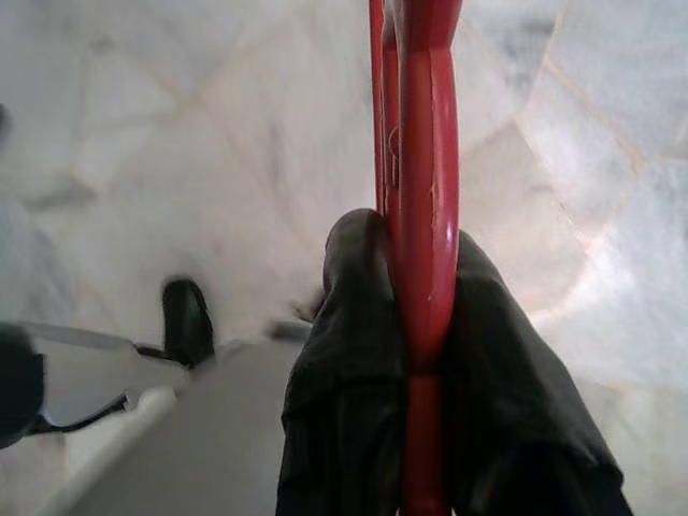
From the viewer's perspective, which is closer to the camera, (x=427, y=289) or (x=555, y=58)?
(x=427, y=289)

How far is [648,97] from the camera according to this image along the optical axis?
61.5cm

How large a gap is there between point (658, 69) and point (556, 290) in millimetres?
347

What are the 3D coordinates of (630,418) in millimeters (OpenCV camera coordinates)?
(429, 242, 639)

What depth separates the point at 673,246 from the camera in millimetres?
622

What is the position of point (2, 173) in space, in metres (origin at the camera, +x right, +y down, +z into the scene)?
(-0.526, -0.127, 0.667)

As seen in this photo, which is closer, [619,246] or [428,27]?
[428,27]

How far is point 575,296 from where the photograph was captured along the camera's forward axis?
0.631 m

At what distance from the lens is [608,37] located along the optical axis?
0.612 m

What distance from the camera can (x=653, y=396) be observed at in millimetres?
635

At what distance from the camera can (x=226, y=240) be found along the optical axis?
651 millimetres

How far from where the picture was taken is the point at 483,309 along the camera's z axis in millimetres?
62

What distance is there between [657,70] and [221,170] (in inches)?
25.43

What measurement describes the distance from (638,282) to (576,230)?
4.65 inches

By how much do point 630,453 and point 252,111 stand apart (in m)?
0.760

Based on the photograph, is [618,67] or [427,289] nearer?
[427,289]

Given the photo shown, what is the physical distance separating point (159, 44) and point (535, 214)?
0.611m

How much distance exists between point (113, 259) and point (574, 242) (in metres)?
0.693

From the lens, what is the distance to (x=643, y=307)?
629 mm

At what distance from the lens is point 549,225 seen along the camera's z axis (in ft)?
2.056

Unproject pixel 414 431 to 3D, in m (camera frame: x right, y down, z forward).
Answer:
(0.010, 0.025, 0.062)
